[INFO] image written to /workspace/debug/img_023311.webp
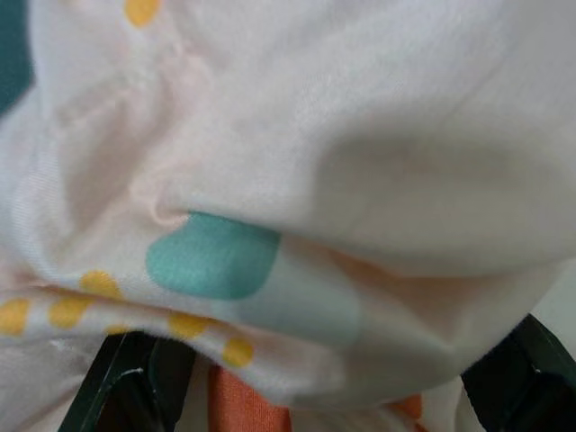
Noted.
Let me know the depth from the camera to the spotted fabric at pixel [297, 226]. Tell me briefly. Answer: Close to 6.2 cm.
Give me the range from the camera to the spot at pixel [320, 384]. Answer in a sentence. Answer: That's 6.4 cm.
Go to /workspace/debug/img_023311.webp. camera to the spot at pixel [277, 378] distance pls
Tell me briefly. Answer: Close to 6.4 cm.
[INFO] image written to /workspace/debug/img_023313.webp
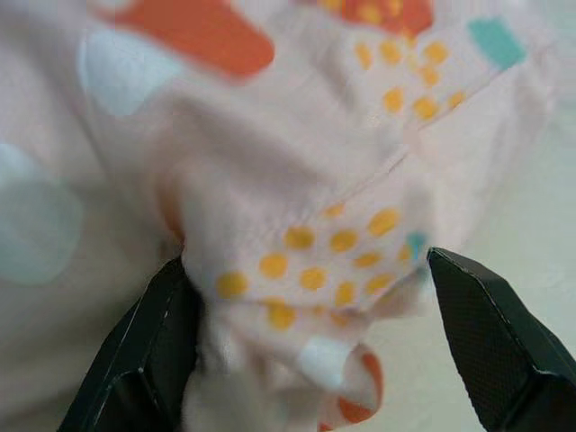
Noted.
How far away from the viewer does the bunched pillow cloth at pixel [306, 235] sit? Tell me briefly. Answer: Close to 8.2 cm.
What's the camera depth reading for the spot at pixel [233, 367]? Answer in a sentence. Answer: Its depth is about 8.1 cm.
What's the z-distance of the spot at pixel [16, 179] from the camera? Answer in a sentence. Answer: It's 8.0 cm away.
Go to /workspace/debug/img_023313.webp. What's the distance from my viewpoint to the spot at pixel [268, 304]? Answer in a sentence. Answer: The depth is 8.3 cm.
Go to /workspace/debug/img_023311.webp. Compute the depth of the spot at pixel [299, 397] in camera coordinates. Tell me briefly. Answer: 6.4 cm, roughly.
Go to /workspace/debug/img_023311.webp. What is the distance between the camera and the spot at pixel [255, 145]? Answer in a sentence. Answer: I'd estimate 6.3 cm.
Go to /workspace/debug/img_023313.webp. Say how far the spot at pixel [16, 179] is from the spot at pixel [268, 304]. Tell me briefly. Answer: About 6.2 cm apart.
